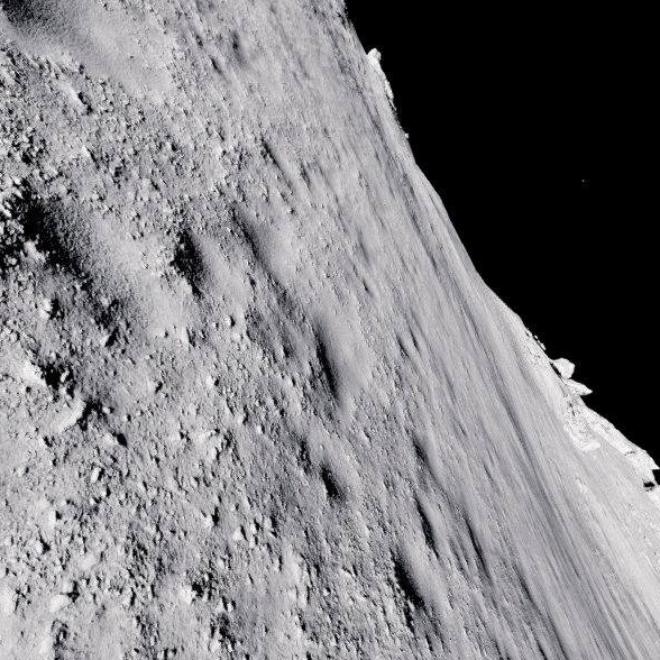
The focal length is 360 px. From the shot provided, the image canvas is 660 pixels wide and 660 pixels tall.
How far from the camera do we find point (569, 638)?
8.13 metres

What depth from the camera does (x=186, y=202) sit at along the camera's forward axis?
3372 mm

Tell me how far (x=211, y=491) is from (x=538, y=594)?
28.4 feet

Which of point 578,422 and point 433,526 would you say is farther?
point 578,422

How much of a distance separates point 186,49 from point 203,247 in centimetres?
334

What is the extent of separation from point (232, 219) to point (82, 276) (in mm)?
2034

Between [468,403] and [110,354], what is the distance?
976 cm

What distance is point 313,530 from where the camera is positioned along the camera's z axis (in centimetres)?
282

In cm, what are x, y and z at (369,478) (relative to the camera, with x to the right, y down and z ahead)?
(44, 159, 388)

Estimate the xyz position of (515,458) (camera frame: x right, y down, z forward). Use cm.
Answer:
(678, 466, 1299)

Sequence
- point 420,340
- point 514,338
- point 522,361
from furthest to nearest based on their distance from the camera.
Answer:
point 514,338 → point 522,361 → point 420,340

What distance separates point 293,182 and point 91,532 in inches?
211

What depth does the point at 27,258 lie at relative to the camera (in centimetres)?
194

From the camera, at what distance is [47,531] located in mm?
1523

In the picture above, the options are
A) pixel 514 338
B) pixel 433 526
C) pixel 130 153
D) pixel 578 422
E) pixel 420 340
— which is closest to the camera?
pixel 130 153

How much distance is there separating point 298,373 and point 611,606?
1127 inches

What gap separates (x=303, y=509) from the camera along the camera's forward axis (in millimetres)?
2829

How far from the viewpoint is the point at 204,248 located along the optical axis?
3281 millimetres

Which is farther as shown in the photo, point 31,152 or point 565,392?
point 565,392

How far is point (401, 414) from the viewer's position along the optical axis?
551cm

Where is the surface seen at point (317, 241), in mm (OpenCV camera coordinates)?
(-192, -1386, 5610)

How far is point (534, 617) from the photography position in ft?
21.6

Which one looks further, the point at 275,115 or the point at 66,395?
the point at 275,115
